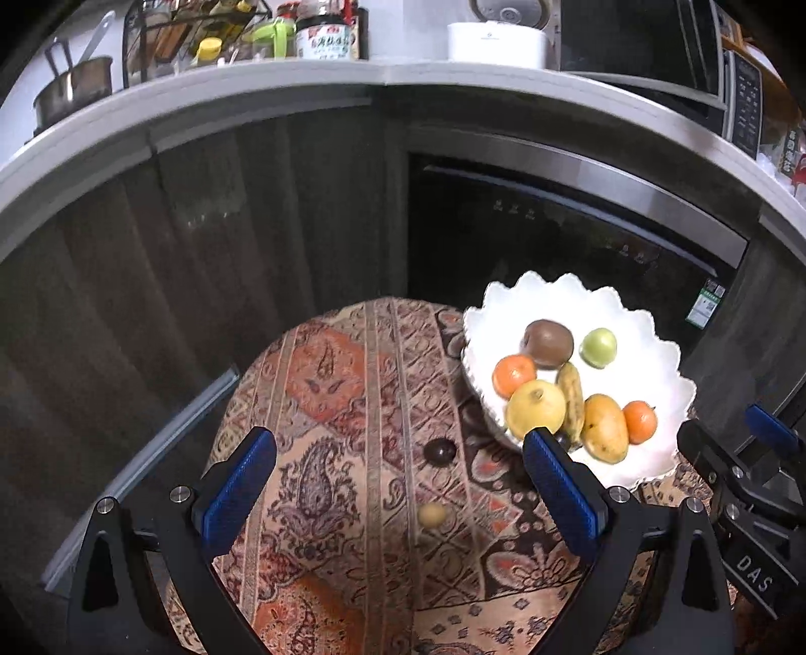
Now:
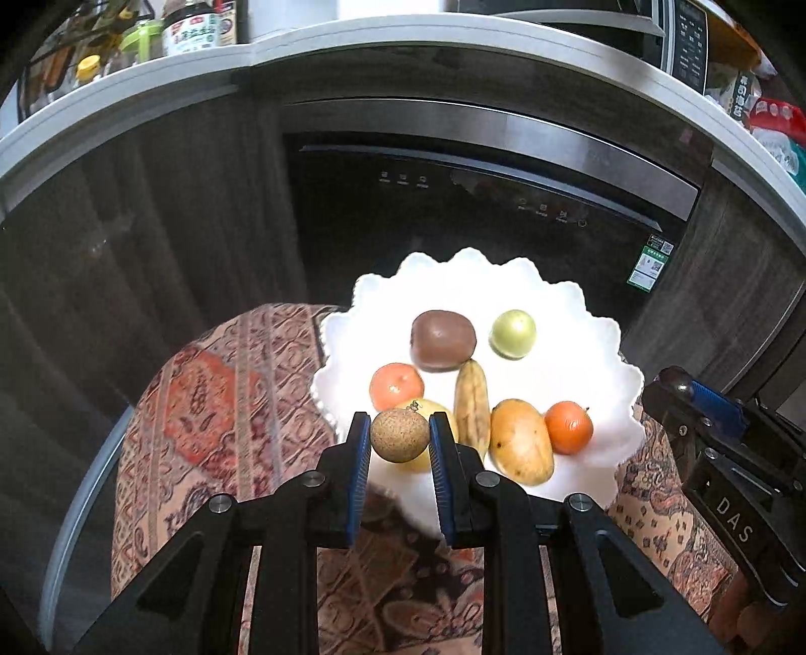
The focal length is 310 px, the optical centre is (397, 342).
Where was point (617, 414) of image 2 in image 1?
[675, 414]
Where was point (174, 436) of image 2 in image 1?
[298, 395]
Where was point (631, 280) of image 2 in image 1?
[689, 317]
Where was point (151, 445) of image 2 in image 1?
[269, 400]
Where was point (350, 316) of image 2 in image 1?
[482, 314]
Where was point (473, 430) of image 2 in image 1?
[573, 411]
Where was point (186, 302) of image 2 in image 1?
[305, 284]
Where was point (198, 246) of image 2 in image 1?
[324, 236]
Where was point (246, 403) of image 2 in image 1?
[376, 375]
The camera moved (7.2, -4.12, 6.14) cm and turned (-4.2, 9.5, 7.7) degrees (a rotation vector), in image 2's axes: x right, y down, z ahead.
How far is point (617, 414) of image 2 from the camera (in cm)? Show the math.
In image 1: (675, 414)
Lens distortion: too large to triangulate
Depth ≈ 21.6 cm
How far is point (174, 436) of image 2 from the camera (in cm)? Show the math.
In image 1: (298, 395)
Lens distortion: too large to triangulate
Depth ≈ 24.2 cm
